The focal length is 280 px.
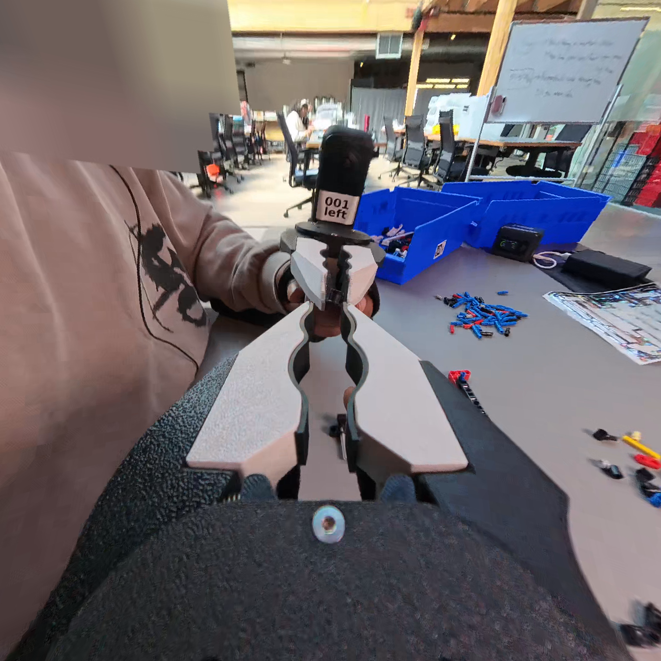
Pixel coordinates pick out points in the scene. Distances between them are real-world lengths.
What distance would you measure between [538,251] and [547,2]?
750.4cm

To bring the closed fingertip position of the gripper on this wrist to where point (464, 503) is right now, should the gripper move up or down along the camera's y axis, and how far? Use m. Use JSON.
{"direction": "down", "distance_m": 0.049}

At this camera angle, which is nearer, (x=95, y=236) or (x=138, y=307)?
(x=95, y=236)

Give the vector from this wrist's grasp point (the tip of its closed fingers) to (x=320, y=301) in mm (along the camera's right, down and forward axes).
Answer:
(-6, -3, 11)

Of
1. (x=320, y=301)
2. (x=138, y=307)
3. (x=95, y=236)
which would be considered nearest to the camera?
(x=320, y=301)

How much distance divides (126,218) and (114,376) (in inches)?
6.35

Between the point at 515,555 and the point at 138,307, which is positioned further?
the point at 138,307

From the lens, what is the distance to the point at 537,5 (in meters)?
4.85

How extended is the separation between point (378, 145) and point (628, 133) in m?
4.14

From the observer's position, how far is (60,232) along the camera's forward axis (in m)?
0.20

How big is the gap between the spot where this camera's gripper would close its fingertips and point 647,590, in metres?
0.26

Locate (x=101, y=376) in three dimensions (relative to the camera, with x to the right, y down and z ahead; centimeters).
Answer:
(-16.4, 3.3, 19.9)

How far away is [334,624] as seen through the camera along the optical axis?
0.128 ft

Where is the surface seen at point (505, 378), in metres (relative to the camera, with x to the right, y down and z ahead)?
(0.195, 0.053, 0.309)

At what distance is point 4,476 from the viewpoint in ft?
0.46

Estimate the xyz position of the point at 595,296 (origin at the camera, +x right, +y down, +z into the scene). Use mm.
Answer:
(435, -56, 455)

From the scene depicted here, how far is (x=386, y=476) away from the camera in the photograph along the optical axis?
0.07 m

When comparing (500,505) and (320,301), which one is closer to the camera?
(500,505)

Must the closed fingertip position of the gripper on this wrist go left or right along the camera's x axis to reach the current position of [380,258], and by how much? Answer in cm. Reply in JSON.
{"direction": "right", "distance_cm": 4.0}

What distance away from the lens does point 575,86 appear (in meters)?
2.20

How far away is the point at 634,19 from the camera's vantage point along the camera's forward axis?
1.95 meters

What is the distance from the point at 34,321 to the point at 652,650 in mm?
392

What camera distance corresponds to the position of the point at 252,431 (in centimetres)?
7.0

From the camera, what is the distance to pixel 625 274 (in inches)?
18.17

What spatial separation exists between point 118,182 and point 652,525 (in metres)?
0.52

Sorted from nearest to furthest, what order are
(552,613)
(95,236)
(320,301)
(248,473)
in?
(552,613), (248,473), (320,301), (95,236)

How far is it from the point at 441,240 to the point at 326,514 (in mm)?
556
